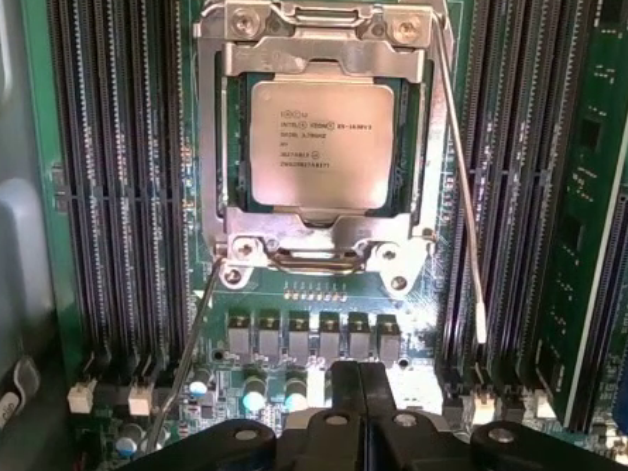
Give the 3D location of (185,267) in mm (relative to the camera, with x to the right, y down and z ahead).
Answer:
(-43, 11, 188)

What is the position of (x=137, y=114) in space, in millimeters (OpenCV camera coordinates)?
(-54, -37, 169)

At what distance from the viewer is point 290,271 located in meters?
0.182

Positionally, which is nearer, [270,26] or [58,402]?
[270,26]

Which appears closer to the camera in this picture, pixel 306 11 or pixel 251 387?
pixel 306 11

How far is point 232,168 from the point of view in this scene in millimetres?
174

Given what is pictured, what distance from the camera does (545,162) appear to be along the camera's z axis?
0.171 metres

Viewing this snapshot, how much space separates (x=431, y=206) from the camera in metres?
0.179

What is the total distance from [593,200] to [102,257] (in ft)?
0.507

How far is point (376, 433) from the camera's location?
0.364 ft

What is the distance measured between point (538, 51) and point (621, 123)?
35 mm

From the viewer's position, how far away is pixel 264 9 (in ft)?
0.511

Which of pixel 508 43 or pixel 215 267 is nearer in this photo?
pixel 508 43

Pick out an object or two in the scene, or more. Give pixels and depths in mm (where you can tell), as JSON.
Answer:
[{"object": "socket", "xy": [321, 27], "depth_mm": 157}, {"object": "cpu", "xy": [321, 143], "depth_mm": 166}, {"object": "thin wire lever", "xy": [470, 222]}]

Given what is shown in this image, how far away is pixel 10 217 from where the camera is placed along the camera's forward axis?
175 mm

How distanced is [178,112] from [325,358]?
0.321 ft

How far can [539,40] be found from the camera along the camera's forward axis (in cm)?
15.9

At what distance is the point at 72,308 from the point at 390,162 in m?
0.121
